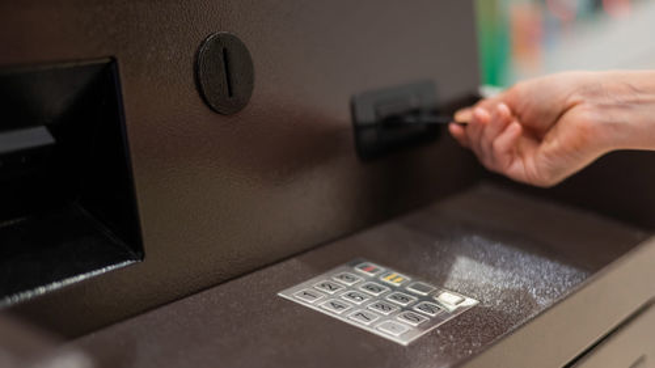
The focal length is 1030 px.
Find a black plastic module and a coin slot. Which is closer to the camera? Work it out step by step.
Black plastic module: pixel (385, 111), depth ≈ 86.5 cm
Coin slot: pixel (227, 72), depth ≈ 74.1 cm
Compare the depths: 74.1 < 86.5
Closer to the camera: coin slot
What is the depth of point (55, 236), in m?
0.70
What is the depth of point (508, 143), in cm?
85.6
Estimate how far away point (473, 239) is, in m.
0.84
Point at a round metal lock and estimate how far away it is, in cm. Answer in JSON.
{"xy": [224, 72], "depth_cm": 74.0}
